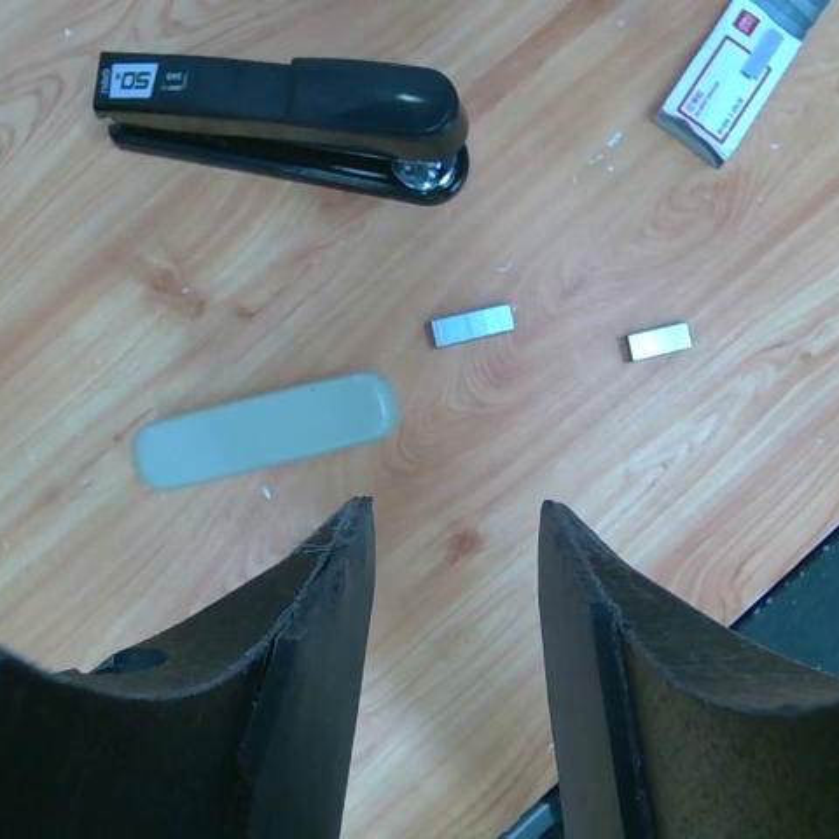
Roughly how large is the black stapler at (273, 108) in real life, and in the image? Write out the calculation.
Actual size ≈ 14.4 cm
Edges: (98, 77), (464, 143)
Size in pixels = √((464 − 98)² + (143 − 77)²) = 372 px
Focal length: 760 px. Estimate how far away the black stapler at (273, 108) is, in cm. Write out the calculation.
Distance = focal length × actual size / size in pixels = 760 × 14.4 / 372 = 29.4 cm
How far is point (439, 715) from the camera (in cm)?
34.5
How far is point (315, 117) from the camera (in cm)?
27.5
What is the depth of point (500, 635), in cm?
34.7
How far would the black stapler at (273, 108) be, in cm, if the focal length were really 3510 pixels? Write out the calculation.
Distance = focal length × actual size / size in pixels = 3510 × 14.4 / 372 = 135.9 cm
